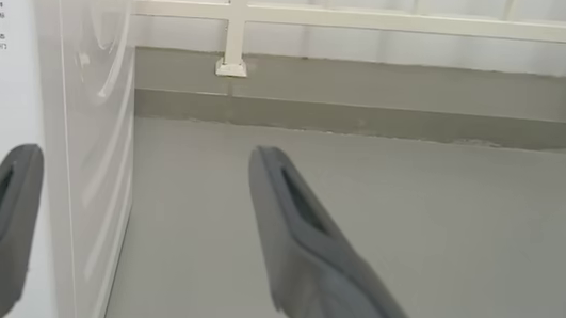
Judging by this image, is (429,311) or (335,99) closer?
(429,311)

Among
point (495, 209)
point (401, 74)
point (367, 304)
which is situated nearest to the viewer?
point (367, 304)

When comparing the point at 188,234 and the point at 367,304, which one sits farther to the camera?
the point at 188,234

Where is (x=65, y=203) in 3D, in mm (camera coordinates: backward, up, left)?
(-390, -37, 169)

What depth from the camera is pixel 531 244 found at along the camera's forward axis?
3.351 ft

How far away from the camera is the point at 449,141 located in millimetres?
1315

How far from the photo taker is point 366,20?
1.306m

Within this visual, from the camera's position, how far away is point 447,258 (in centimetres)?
95.5

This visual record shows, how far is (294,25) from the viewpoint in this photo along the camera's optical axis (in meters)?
1.400

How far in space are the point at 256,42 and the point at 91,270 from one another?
3.240 ft

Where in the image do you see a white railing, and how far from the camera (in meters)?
[406,21], 1.312 meters

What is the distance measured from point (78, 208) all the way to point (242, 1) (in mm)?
896

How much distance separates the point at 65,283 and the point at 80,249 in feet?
0.146

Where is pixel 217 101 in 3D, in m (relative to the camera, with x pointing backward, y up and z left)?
(-1.216, 0.132, 0.148)

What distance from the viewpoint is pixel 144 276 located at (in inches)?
30.55

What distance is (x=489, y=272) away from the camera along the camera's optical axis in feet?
3.090

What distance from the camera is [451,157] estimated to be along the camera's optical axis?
4.119 feet

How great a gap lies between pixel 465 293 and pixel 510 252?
0.155 m
